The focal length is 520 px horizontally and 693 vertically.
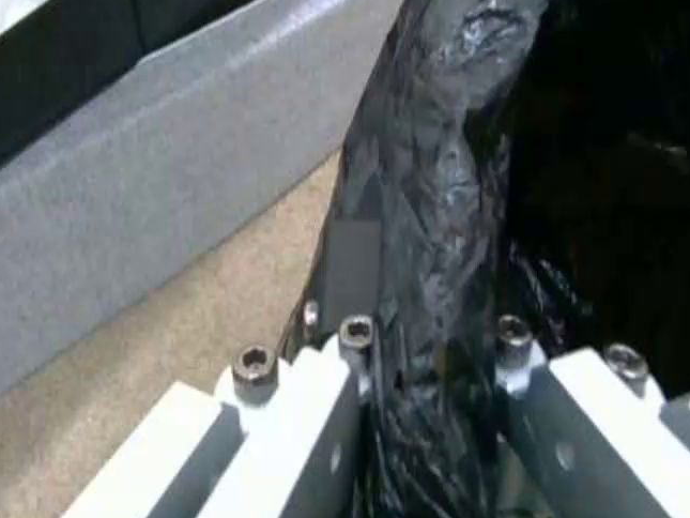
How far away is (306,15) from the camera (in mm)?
504

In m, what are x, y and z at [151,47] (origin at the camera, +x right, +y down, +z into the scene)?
(-0.165, -0.136, 0.440)

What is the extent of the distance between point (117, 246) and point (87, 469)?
0.483ft

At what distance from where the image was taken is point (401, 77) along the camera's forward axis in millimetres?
114

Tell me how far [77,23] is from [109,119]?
0.062 metres

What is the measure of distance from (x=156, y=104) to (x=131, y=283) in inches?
6.10

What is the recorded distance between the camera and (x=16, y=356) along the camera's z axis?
1.546ft

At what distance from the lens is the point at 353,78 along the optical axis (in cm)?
61.2

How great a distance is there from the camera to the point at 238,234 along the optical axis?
0.596 meters

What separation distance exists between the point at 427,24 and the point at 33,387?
50.8 cm

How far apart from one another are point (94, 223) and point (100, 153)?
56 mm

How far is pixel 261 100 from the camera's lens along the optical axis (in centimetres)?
51.2

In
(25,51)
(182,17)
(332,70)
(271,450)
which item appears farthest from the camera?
(332,70)

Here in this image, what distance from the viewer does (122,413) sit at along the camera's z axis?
0.491m

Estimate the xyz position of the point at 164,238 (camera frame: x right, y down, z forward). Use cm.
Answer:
(-17.8, -1.6, 51.9)

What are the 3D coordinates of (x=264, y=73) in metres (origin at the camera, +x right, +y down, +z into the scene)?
(-0.077, -0.134, 0.496)

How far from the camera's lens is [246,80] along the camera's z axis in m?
0.484

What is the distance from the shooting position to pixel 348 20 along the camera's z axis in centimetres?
54.8

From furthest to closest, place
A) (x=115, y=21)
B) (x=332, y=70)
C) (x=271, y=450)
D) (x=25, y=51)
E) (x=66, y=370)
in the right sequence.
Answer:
(x=332, y=70) > (x=66, y=370) > (x=115, y=21) > (x=25, y=51) > (x=271, y=450)

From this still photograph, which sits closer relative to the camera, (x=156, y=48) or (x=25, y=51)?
(x=25, y=51)

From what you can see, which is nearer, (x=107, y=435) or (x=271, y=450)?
(x=271, y=450)

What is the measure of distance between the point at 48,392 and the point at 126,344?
73mm
